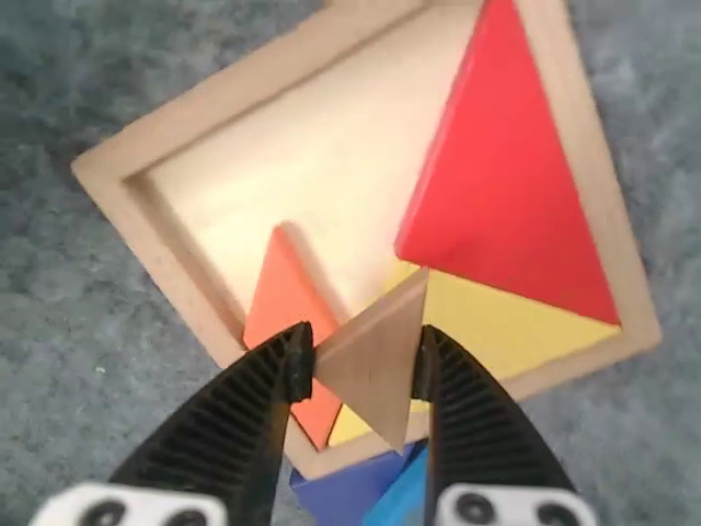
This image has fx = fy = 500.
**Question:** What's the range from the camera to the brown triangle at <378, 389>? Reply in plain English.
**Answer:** Close to 11.5 cm.

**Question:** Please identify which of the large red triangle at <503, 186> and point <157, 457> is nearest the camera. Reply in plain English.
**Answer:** Point <157, 457> is nearer.

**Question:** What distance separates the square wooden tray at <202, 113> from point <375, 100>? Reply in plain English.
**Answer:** roughly 4.4 cm

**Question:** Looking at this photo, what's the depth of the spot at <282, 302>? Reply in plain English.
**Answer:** It's 14.4 cm away.

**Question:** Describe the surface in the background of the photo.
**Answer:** It is a mottled grey surface.

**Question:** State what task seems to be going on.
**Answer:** A gripper seems to be placing or removing a piece of a wooden shape puzzle.

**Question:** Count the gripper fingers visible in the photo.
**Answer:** Two fingers

